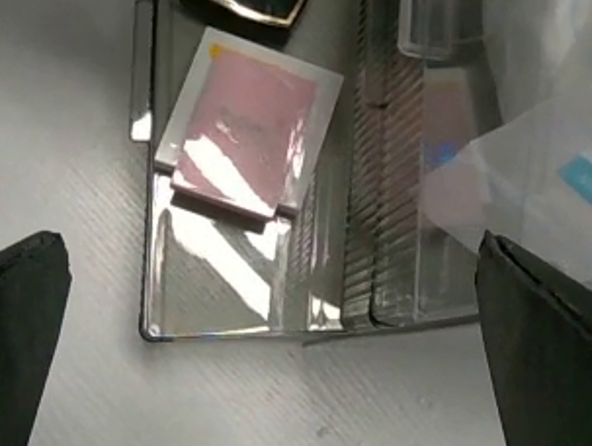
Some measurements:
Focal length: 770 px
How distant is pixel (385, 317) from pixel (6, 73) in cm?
approx 23.5cm

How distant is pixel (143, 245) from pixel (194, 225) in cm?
approx 2.7cm

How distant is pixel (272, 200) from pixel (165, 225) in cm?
approx 5.9cm

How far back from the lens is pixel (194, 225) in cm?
Somewhere near 38.5cm.

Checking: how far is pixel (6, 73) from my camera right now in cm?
It's about 38.4cm away.

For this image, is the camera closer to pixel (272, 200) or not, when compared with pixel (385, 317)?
no

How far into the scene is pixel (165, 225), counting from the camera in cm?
It's 38.3cm away.

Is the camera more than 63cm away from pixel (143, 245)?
no

